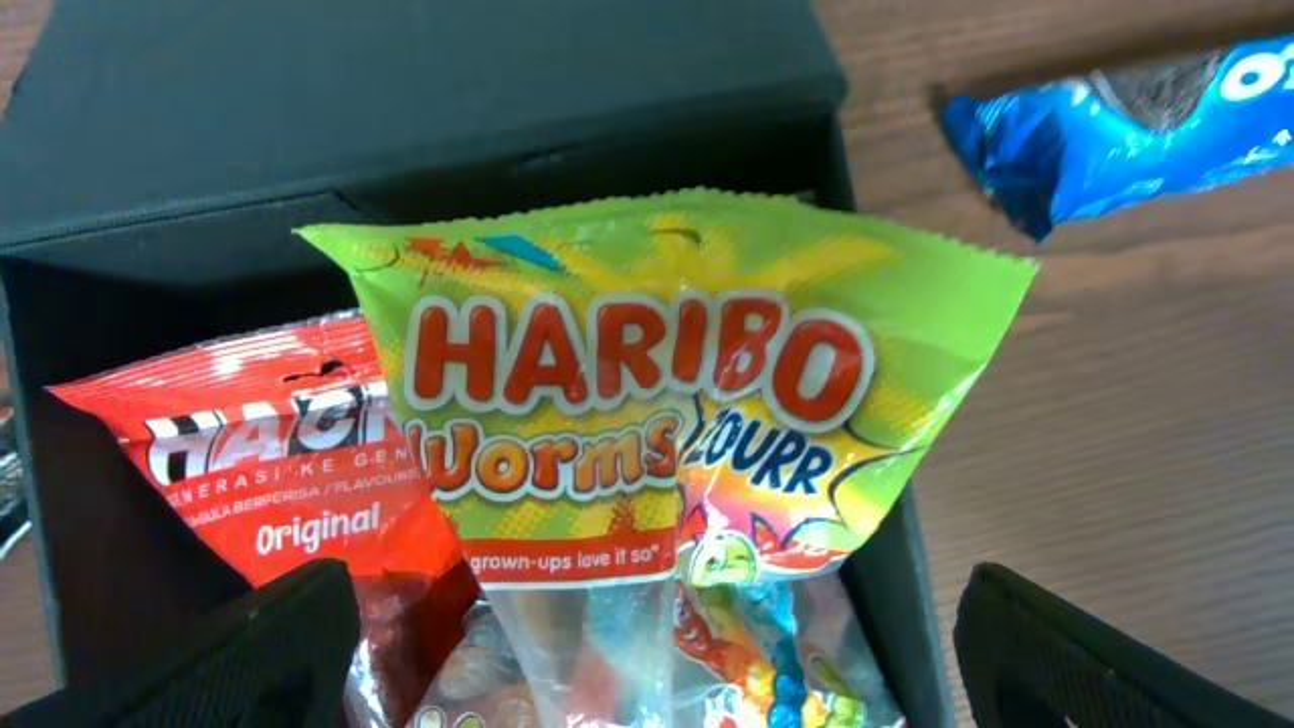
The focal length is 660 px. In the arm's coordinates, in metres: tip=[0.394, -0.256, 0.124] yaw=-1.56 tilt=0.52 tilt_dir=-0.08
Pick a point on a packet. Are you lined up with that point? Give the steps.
Packet: at (249, 417)
Spot straight below the gripper: (636, 538)
Error right in the image ≈ -0.099 m
Error up in the image ≈ 0.023 m
Image right, in the arm's axes = (cos(yaw), sin(yaw)) = (cos(-1.56), sin(-1.56)) = (0.011, -1.000)
Image up, in the arm's axes = (-sin(yaw), cos(yaw)) = (1.000, 0.011)
Move = error right * image right + error up * image up = -0.099 * (0.011, -1.000) + 0.023 * (1.000, 0.011) = (0.022, 0.099) m
New position = tip + move = (0.394, -0.256) + (0.022, 0.099) = (0.416, -0.157) m
Distance to move = sqrt(0.022^2 + 0.099^2) = 0.101 m
Lined up (within 0.02 m)? 0.101 >= 0.02, so no
